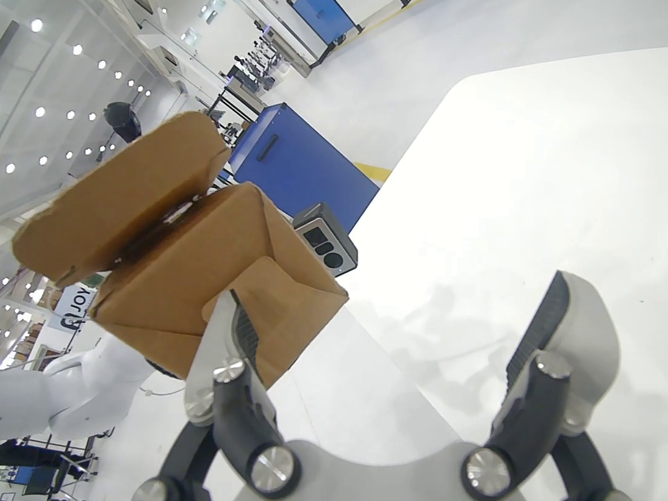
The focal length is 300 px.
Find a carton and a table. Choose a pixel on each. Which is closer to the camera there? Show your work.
Carton: pixel (179, 256), depth ≈ 11.7 cm
Table: pixel (557, 177), depth ≈ 41.3 cm
Depths: 11.7 < 41.3
Answer: carton
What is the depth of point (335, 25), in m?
4.769
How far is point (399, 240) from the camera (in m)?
0.571
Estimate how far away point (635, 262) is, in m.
0.306
